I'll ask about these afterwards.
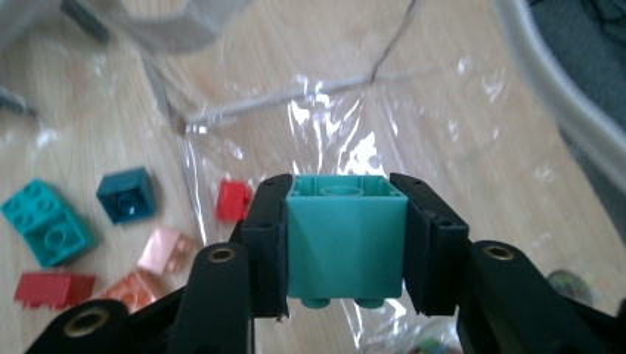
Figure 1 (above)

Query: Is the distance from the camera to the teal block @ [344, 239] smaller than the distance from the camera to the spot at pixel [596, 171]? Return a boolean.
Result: true
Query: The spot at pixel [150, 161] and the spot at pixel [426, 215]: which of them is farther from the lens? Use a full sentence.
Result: As for the spot at pixel [150, 161] and the spot at pixel [426, 215], the farther away is the spot at pixel [150, 161].
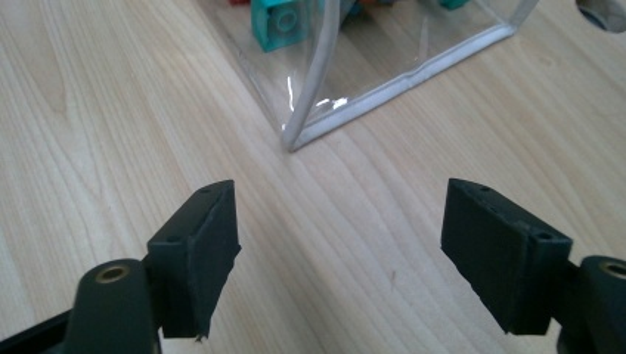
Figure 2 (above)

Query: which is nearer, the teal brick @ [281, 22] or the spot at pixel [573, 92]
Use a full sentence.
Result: Measured from the camera, the closer of the teal brick @ [281, 22] and the spot at pixel [573, 92] is the teal brick @ [281, 22].
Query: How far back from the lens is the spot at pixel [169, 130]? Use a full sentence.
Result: The spot at pixel [169, 130] lies at roughly 6.6 inches from the camera.
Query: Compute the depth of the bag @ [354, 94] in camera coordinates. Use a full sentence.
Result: The scene depth at the bag @ [354, 94] is 7.7 inches.
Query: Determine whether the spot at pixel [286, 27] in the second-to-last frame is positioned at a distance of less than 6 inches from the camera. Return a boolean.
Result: false
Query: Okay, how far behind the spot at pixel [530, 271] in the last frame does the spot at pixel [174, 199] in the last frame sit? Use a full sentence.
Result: The range offset of the spot at pixel [174, 199] in the last frame beyond the spot at pixel [530, 271] in the last frame is 3.5 inches.
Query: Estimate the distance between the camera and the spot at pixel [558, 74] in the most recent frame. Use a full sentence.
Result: Relative to the camera, the spot at pixel [558, 74] in the most recent frame sits at a depth of 9.2 inches.
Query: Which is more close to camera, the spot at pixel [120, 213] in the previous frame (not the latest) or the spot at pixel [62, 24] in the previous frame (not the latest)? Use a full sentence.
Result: Of the two, the spot at pixel [120, 213] in the previous frame (not the latest) and the spot at pixel [62, 24] in the previous frame (not the latest), the one nearest the camera is the spot at pixel [120, 213] in the previous frame (not the latest).
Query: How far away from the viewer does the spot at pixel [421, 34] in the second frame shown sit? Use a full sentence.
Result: The z-distance from the camera to the spot at pixel [421, 34] in the second frame shown is 8.8 inches.
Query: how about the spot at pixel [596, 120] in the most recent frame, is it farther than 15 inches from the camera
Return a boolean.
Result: false
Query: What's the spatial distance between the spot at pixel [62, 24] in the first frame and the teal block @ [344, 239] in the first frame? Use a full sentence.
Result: The distance from the spot at pixel [62, 24] in the first frame to the teal block @ [344, 239] in the first frame is 14.1 inches.
